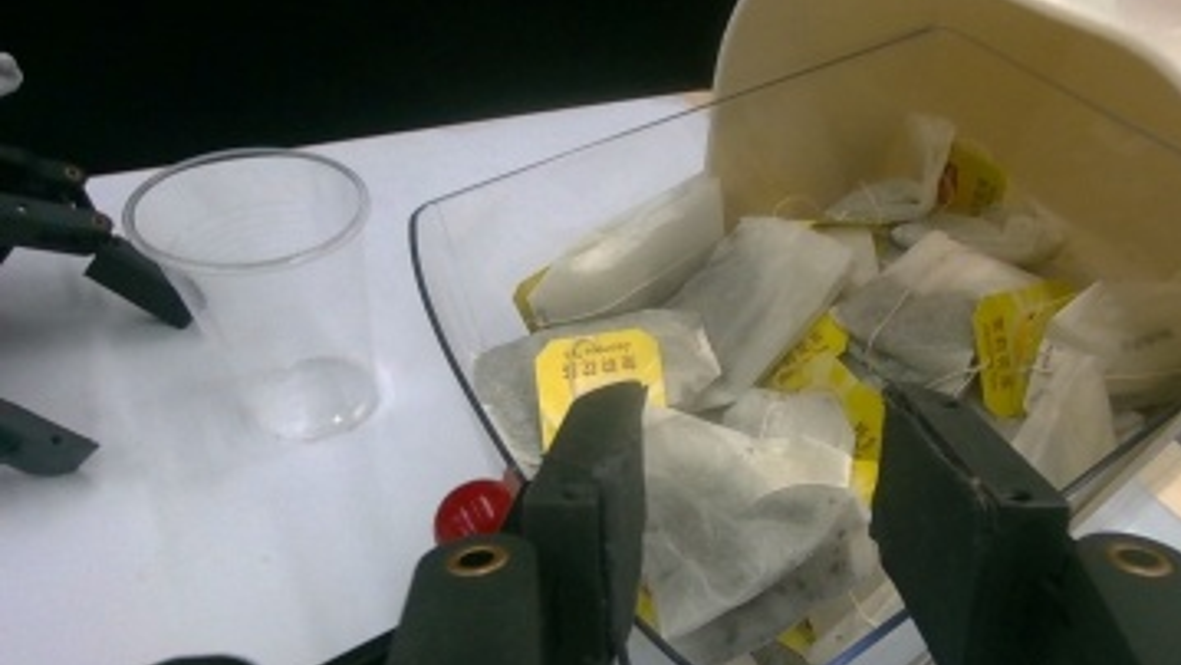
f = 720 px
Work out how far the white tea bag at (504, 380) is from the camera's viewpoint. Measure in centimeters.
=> Approx. 16.6 centimeters.
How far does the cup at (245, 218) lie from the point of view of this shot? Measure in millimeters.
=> Approx. 259 millimeters.
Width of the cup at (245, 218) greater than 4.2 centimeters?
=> Yep.
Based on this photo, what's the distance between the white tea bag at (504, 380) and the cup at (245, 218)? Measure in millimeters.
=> Approx. 163 millimeters.
